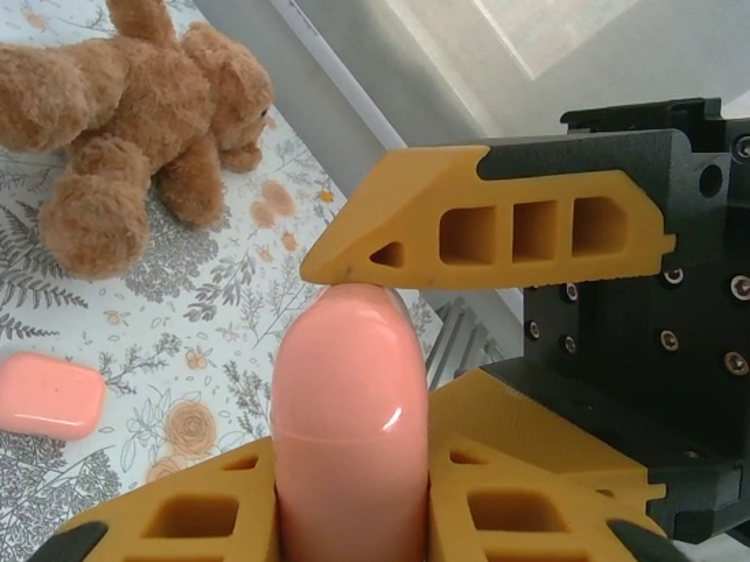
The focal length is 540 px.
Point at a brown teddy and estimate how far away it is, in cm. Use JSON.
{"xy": [141, 104], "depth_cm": 39.1}
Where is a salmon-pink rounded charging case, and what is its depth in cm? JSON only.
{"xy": [41, 394], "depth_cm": 29.6}
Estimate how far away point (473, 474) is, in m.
0.08
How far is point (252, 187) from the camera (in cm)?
55.7
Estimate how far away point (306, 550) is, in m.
0.07
